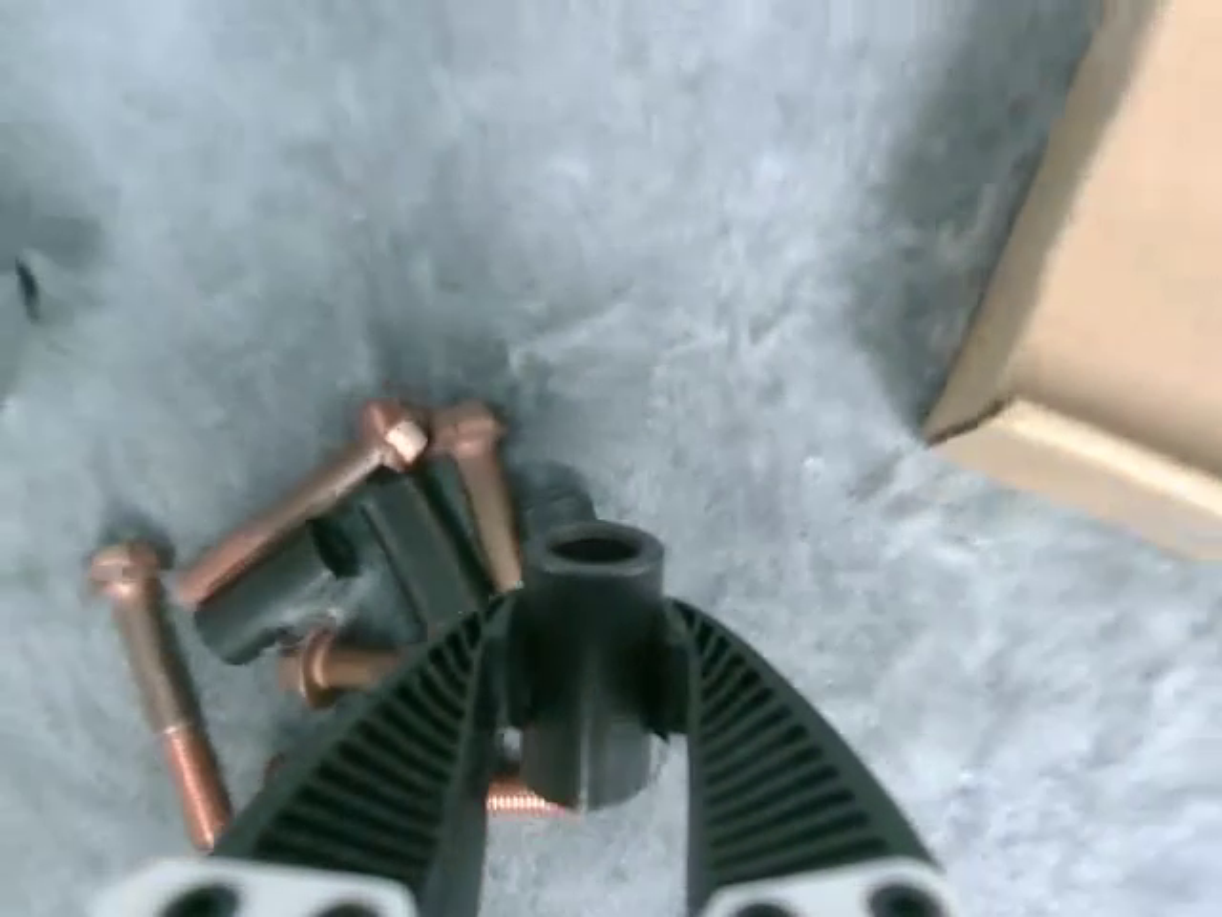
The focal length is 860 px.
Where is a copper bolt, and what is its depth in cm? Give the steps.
Position in the image: (392, 440)
Endpoints: (215, 593), (412, 412)
Size in the image = sqrt((412 - 215)**2 + (593 - 412)**2) = 268 px
Actual size ~ 6.3 cm
Depth = focal length * actual size / size in the image = 860 * 6.3 / 268 = 20.2 cm
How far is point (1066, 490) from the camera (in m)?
0.164
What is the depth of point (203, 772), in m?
0.200
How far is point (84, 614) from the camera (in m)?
0.212
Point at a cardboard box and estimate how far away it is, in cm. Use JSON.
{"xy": [1083, 390], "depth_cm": 18.4}
